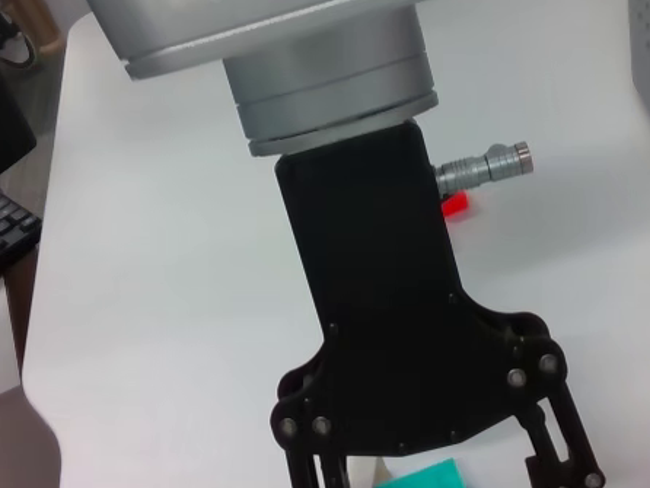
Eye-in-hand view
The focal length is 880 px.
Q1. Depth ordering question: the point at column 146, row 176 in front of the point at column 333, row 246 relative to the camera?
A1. No

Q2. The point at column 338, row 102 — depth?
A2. 19.3 cm

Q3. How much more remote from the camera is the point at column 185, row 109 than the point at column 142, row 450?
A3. 18.8 cm

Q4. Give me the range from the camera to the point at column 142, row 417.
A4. 39.1 cm

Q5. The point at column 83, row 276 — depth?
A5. 47.4 cm

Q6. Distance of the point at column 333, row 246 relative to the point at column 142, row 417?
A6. 20.9 cm

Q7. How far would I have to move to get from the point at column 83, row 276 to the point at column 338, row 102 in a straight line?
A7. 31.3 cm

